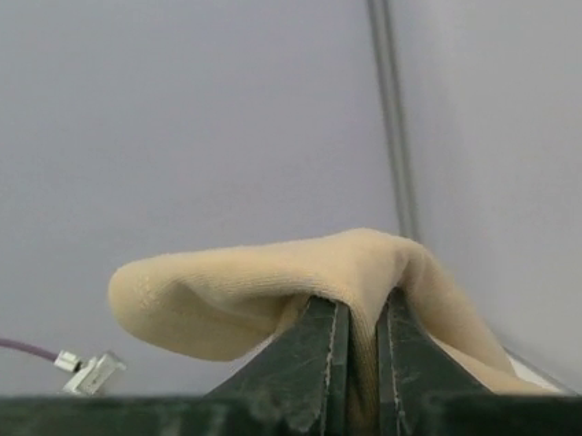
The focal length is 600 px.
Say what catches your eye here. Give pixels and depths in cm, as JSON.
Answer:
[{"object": "beige cloth", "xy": [262, 285], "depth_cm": 12.7}]

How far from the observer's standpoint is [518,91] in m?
0.71

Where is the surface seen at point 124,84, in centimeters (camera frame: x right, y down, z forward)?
(-19.9, -16.3, 76.5)

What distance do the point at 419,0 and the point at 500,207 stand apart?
12.33 inches

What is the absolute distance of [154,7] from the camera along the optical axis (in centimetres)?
75.0

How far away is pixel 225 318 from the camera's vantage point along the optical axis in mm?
142

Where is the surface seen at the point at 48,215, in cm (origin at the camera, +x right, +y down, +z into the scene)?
(-29.1, -0.2, 77.6)

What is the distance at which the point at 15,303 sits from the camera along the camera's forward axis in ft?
2.60

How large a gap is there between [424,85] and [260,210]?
0.31 meters

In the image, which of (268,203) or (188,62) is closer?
(188,62)

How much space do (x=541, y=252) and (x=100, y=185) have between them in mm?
587

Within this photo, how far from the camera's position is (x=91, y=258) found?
81.5 cm

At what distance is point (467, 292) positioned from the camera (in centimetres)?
97.7

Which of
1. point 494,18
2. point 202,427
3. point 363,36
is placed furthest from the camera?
point 363,36

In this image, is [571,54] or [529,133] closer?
[571,54]

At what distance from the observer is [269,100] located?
85.7 cm

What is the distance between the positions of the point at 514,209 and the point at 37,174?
61.0cm

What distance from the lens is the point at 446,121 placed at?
33.78 inches
